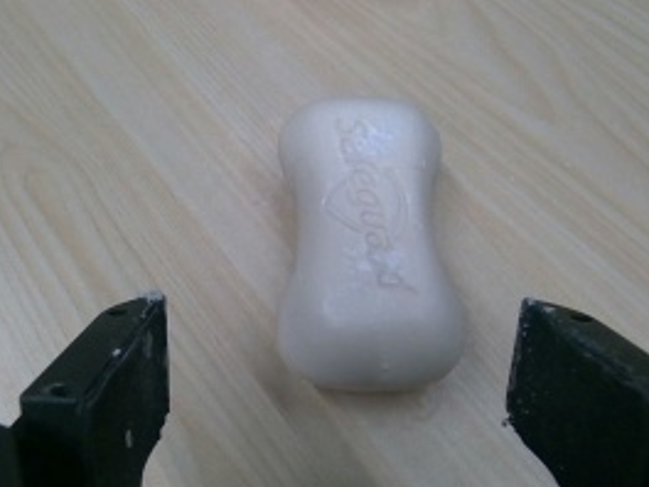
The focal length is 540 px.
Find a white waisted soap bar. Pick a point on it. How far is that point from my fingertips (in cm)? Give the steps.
Where the fingertips would meet: pixel (328, 331), depth: about 11.2 cm
White waisted soap bar: pixel (369, 328), depth: about 13.4 cm
Forward = object depth - fingertip depth = 13.4 - 11.2 = 2.2 cm
Right of the fingertips: about 1.2 cm
Down from the fingertips: about 0.1 cm
Straight-line distance = sqrt(forward^2 + right^2 + down^2) = sqrt(2.2^2 + 1.2^2 + 0.1^2) = 2.5 cm
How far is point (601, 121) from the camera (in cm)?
19.5
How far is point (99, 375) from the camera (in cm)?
7.1
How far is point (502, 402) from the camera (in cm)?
15.5
